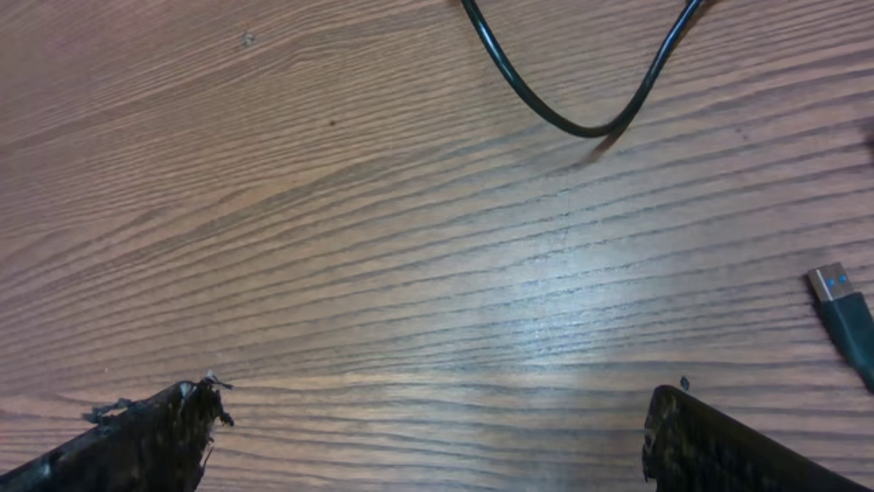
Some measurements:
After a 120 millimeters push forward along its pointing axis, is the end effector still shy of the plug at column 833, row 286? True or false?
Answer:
false
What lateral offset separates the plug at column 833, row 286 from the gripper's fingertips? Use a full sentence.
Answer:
The side offset from the fingertips to the plug at column 833, row 286 works out to 154 millimeters right.
